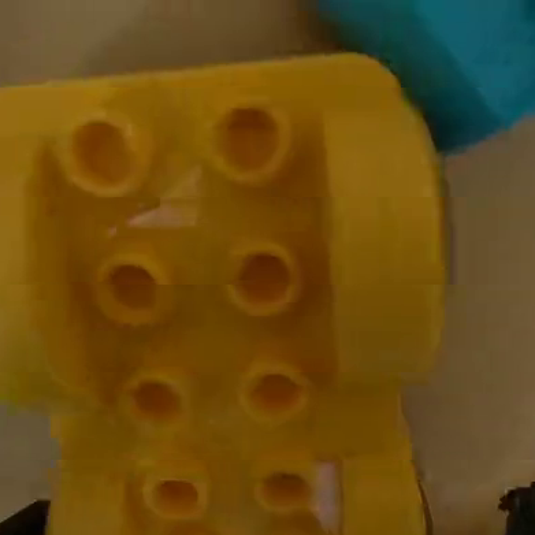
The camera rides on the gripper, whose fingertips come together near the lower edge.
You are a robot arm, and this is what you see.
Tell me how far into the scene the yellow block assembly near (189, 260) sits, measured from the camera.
About 6.4cm
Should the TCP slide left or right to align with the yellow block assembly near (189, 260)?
Left
